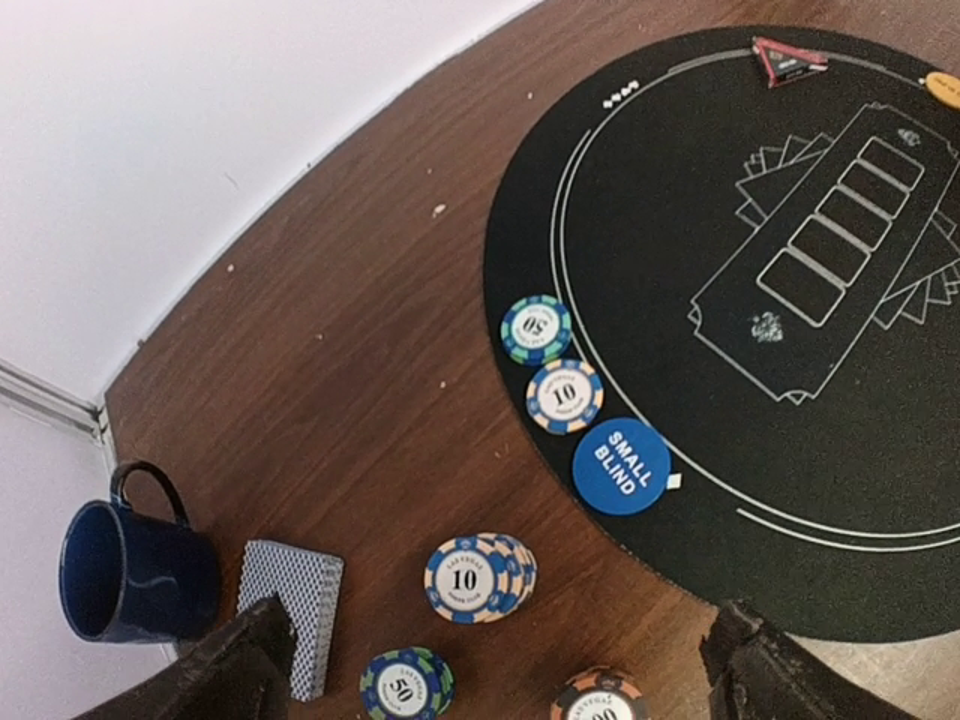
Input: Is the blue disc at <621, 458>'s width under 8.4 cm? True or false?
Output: True
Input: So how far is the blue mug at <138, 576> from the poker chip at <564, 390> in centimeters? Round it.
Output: Approx. 26 cm
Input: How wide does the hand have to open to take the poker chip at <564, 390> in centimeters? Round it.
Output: Approx. 4 cm
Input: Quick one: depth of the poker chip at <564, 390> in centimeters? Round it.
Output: Approx. 26 cm
